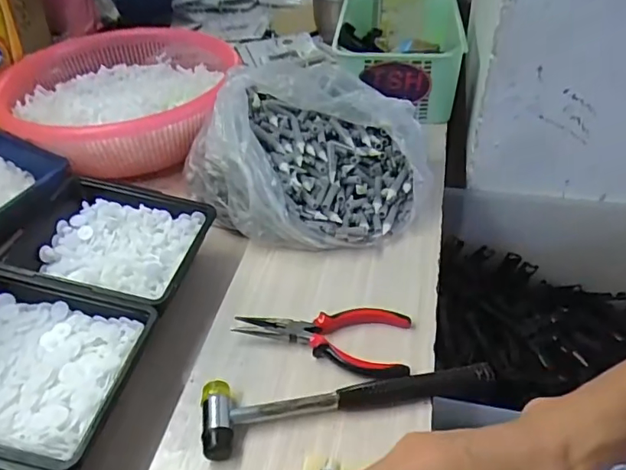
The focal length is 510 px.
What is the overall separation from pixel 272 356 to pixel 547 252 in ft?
1.640

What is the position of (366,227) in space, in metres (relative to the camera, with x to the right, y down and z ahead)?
(0.057, -0.008, 0.553)

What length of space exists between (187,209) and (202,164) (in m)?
0.075

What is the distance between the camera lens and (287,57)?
3.227 ft

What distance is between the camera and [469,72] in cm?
72.7

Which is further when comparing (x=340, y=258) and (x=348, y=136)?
(x=348, y=136)

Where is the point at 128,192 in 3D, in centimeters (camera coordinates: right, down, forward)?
(-19.7, -4.5, 55.0)

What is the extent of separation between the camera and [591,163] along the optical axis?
69.2 centimetres

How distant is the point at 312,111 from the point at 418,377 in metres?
0.344

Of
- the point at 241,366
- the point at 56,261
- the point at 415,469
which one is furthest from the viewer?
the point at 56,261

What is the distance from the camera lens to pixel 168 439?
0.413 m

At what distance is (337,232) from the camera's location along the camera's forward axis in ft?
1.796

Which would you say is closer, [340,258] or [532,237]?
[340,258]

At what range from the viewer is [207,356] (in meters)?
0.466

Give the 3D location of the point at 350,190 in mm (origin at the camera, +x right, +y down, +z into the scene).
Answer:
(44, -52, 594)

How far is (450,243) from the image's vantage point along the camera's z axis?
0.760 meters

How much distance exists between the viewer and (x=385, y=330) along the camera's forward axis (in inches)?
18.89

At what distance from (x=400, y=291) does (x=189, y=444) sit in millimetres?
241

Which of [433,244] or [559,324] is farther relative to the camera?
[559,324]

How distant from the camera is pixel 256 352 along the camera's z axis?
1.538 ft

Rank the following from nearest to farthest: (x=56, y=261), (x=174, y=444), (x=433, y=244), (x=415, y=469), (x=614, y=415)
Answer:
(x=415, y=469), (x=614, y=415), (x=174, y=444), (x=56, y=261), (x=433, y=244)

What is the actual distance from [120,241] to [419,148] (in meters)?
0.351

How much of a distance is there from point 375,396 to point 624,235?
0.523m
